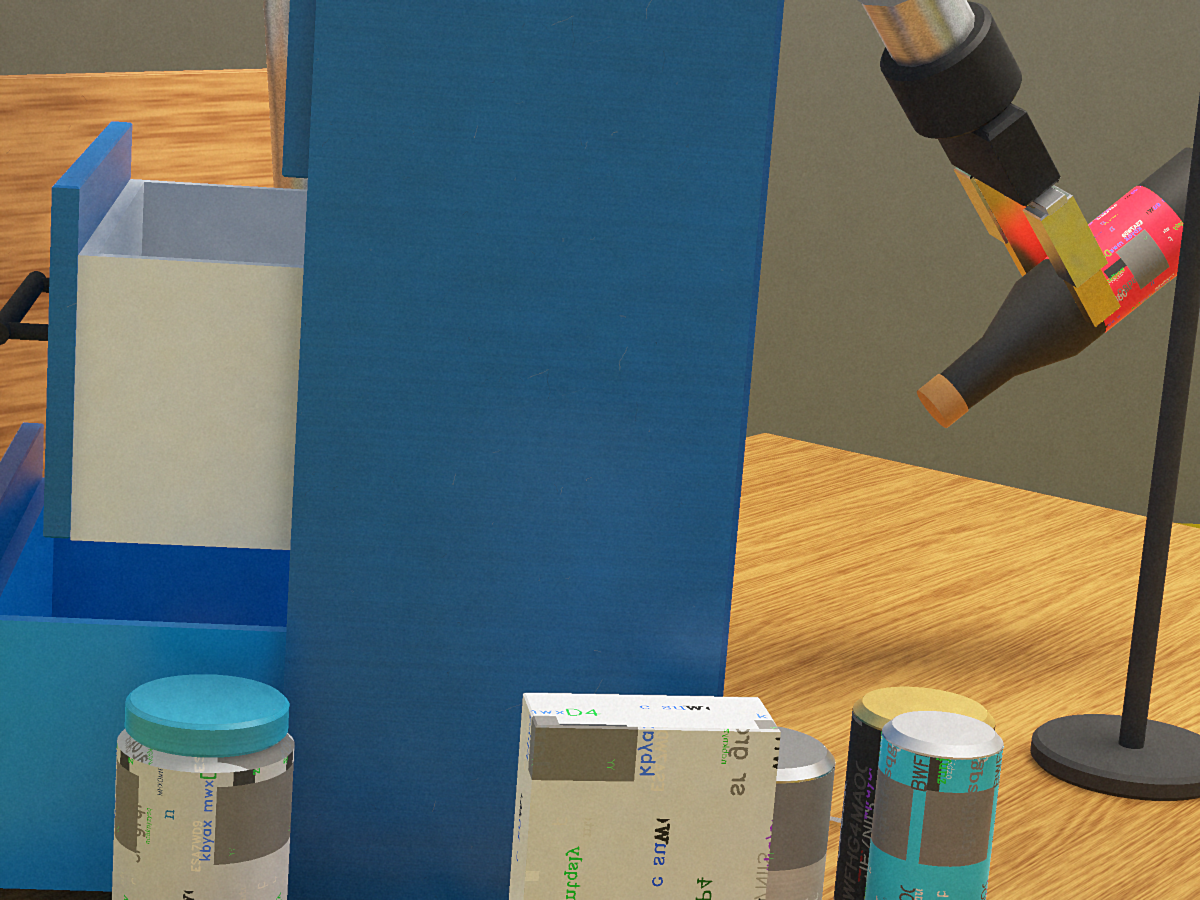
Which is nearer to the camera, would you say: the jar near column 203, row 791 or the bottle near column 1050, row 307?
Closer: the jar
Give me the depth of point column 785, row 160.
Maybe 4.56 m.
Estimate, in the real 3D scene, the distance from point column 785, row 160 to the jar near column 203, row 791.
The distance is about 3.59 m.
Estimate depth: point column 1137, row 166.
It's about 4.64 m away.
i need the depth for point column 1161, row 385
It's roughly 4.75 m from the lens.
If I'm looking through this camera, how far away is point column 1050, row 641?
Estimated at 1.73 m.
